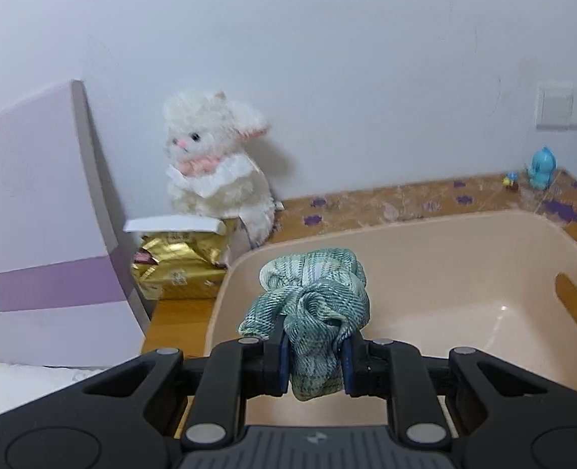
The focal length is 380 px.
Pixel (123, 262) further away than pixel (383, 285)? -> yep
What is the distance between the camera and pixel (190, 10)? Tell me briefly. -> Pixel (190, 10) appears at a camera distance of 479 millimetres.
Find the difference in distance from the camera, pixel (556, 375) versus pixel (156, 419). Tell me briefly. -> The front-to-back separation from pixel (156, 419) back to pixel (556, 375) is 190 millimetres.
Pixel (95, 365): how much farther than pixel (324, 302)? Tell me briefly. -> Measured from the camera, pixel (95, 365) sits behind pixel (324, 302) by 572 millimetres.
